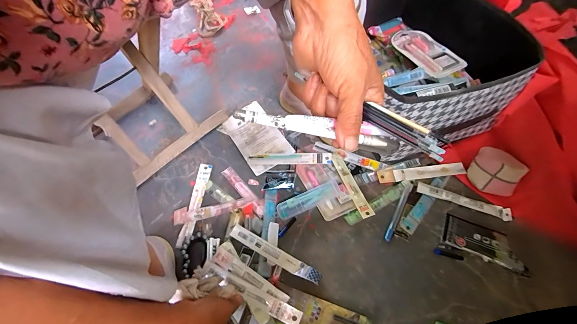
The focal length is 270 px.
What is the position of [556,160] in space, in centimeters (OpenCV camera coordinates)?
(50.0, -0.3, 50.8)

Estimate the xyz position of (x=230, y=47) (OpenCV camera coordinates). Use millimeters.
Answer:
(-174, -347, 821)

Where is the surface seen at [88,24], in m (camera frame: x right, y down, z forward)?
(-0.105, -0.072, 0.143)

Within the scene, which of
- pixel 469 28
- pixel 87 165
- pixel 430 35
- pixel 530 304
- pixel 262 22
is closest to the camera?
pixel 87 165

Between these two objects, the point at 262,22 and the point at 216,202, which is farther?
the point at 262,22

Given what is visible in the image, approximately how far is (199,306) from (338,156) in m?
0.389

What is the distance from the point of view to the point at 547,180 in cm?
51.4

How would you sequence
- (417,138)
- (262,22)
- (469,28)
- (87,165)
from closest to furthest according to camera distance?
(87,165)
(417,138)
(469,28)
(262,22)

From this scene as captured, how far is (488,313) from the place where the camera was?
0.431 metres

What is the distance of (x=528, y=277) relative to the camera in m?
0.457

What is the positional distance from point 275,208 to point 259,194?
1.82 inches

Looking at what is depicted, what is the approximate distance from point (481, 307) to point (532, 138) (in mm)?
352

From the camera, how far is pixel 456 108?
0.469 metres

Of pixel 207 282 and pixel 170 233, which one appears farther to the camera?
pixel 170 233

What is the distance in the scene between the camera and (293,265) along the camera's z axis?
460mm

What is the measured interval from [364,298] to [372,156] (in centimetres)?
29.0

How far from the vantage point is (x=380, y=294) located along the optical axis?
0.443 m

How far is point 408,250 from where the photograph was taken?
48.4 centimetres

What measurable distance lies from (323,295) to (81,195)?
14.64 inches

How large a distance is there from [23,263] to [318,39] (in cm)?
25.0

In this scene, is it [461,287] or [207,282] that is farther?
[461,287]

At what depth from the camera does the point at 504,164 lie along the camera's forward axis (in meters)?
0.505

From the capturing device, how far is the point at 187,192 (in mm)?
557
